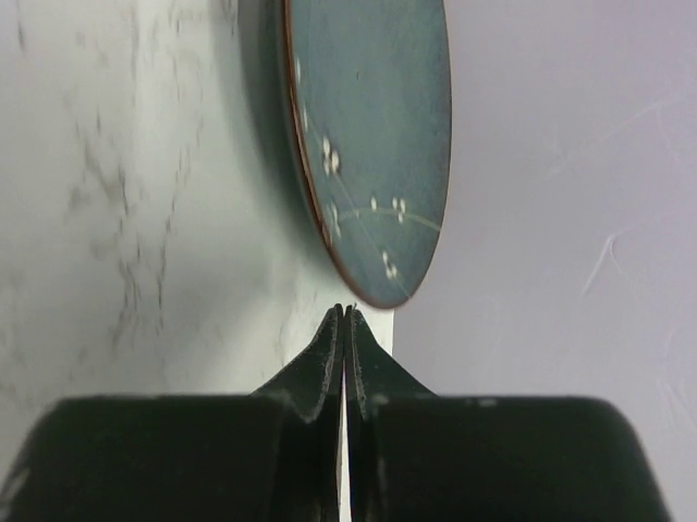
> From the wrist camera, does the teal-grey plate at x=366, y=64 show up left or right of the gripper?
Easy: right.
> Estimate how far from the lens the teal-grey plate at x=366, y=64 is. (Unit: millimeters)
213mm.
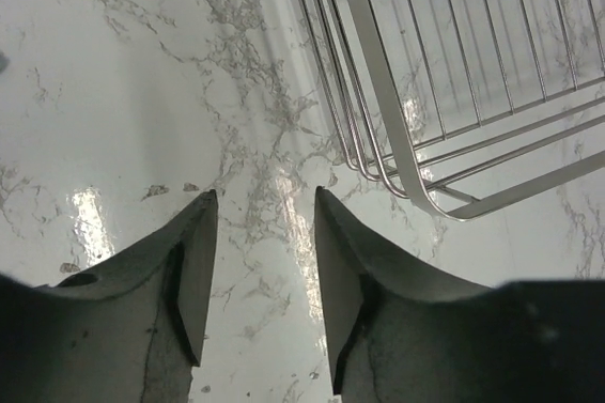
> From the wrist camera, does the rack at x=453, y=15 show up left or right of the gripper?
Easy: right.
> Estimate how far from the lens the rack at x=453, y=15 is. (Unit: millimeters)
298mm.
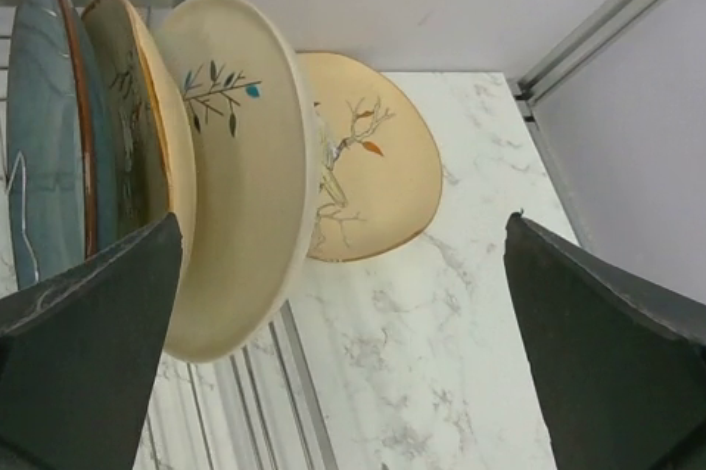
> From the wrist camera, does the rack at x=235, y=425 show up left or right of the gripper?
Easy: left.
> Estimate how far from the lens the rack at x=235, y=425 is. (Unit: millimeters)
382mm.
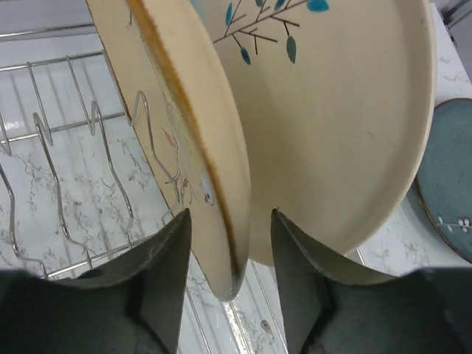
> From the wrist camera, does the teal plate at x=445, y=172 show up left or right of the gripper?
Easy: right.
> Estimate how far from the lens the pale plate at x=332, y=77 is. (Unit: millimeters)
134mm.
